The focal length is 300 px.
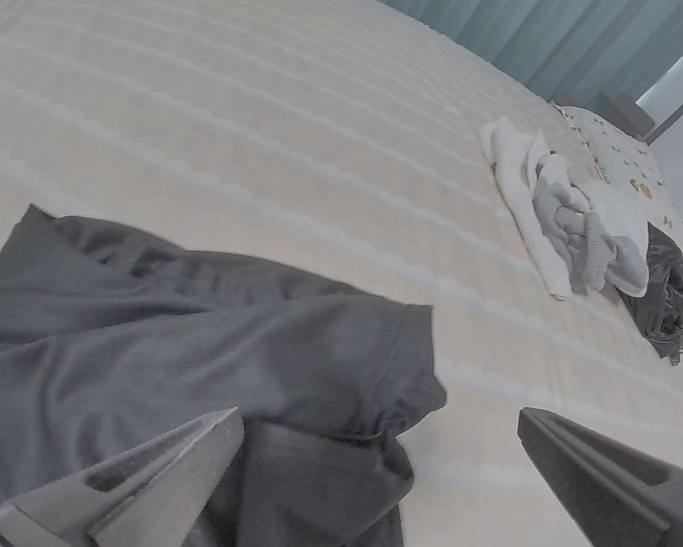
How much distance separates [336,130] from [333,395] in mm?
285

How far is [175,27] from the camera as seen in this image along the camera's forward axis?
35.2cm

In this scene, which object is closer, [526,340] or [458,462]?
[458,462]

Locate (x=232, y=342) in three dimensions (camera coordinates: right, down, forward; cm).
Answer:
(-5.8, 3.6, 15.5)

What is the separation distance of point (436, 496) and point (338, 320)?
14.2cm

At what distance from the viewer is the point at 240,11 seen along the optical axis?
1.449 feet

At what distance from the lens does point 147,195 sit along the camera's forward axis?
8.53 inches

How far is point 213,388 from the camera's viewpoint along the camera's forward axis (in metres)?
0.144

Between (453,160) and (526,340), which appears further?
(453,160)

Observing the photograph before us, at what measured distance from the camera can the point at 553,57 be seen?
1000mm

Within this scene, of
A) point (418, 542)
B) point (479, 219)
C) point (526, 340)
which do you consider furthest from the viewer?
point (479, 219)

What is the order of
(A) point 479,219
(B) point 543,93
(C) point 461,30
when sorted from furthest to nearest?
1. (B) point 543,93
2. (C) point 461,30
3. (A) point 479,219

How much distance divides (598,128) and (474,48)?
71.5 cm

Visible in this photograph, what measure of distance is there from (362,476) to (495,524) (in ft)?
0.418

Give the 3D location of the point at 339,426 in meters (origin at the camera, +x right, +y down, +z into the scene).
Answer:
(-0.002, 0.087, 0.163)

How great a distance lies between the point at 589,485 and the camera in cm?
4.7

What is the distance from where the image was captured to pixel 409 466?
16.7 cm

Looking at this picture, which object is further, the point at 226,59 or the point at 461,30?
the point at 461,30

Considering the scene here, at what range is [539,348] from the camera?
26.5cm

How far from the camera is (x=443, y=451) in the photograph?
190 mm

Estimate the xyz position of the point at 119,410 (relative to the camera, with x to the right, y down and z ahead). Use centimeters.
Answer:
(-11.2, 6.7, 12.6)

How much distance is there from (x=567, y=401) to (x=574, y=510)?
0.874ft

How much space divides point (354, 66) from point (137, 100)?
1.119 feet
